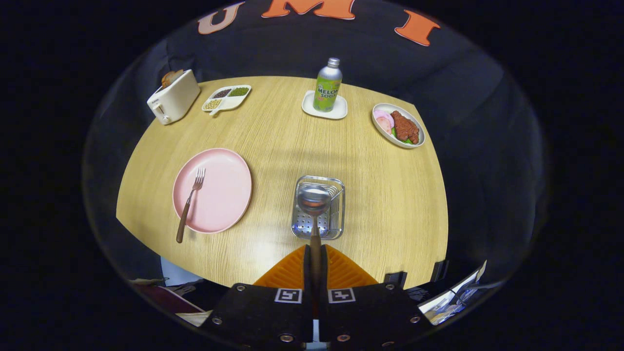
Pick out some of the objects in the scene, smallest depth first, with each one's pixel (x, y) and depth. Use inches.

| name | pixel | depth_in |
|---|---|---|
| green soda bottle | [329, 78] | 11.6 |
| pink plate | [224, 197] | 11.7 |
| fork with brown handle | [199, 178] | 11.8 |
| white divided dish | [227, 102] | 15.3 |
| white divided dish | [339, 110] | 16.9 |

